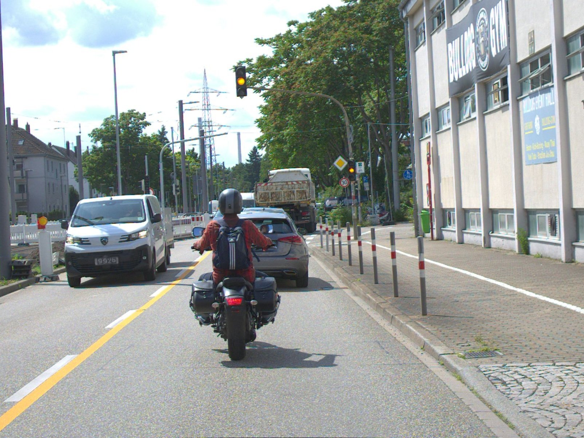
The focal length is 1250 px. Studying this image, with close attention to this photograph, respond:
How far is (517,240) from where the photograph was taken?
29.9 m

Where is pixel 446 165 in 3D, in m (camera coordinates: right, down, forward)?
(5.05, -1.74, 40.77)

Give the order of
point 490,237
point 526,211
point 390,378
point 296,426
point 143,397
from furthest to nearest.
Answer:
point 490,237 → point 526,211 → point 390,378 → point 143,397 → point 296,426

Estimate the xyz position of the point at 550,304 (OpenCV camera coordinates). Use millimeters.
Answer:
(3298, 1086, 16001)

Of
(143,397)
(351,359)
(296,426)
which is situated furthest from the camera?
(351,359)

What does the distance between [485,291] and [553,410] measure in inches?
391

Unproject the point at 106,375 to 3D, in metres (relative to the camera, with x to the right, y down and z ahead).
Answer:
(-1.69, 1.41, 11.36)

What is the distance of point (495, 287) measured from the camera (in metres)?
19.5

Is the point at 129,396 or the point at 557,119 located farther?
the point at 557,119

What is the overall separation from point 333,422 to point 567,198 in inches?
664

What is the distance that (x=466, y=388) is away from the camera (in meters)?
10.1

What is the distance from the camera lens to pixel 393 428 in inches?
325

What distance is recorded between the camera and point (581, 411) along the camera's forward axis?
8662 mm

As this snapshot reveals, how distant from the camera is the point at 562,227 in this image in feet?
84.0

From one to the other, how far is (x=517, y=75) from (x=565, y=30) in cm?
442

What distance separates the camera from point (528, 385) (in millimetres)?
9798

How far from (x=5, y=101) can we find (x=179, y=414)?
21.8 m

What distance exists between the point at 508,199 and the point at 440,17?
11.6m

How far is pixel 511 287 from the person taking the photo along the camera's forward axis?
63.3 ft

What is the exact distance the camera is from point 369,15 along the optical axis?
7932 centimetres

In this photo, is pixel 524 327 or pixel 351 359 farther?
pixel 524 327

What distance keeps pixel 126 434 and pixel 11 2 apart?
23099 mm
